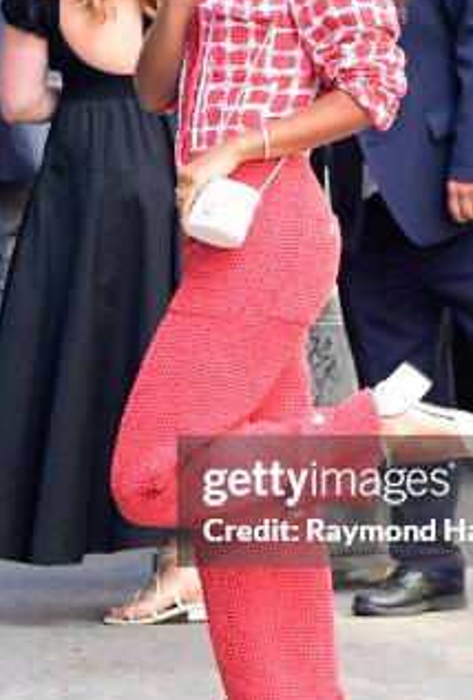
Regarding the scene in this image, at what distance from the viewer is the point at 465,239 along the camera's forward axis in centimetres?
704

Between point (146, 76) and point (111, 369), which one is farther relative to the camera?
point (111, 369)

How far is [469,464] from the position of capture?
849 cm

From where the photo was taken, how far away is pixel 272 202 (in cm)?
516

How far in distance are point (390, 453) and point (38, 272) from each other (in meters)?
2.10

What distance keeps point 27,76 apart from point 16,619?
124 centimetres

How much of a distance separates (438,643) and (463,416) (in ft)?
6.27

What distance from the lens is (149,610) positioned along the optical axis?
7.15m

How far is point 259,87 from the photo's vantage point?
5.18 meters

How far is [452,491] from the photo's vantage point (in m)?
7.20

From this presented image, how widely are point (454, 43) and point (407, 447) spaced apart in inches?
79.0

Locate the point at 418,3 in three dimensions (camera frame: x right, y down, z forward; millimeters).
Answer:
(400, -762, 6913)

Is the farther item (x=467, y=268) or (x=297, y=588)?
(x=467, y=268)

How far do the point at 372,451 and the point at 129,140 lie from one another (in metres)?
2.07

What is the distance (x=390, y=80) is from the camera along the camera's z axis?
17.0 feet

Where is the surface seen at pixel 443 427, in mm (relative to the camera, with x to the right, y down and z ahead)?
(334, 125, 5106)

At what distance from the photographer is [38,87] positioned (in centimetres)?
704

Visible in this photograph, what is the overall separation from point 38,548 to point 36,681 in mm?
508

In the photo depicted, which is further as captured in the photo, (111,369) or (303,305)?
(111,369)

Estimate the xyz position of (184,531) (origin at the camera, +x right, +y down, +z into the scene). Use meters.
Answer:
(-0.09, 0.30, 5.27)

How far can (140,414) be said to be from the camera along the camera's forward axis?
5.19 meters
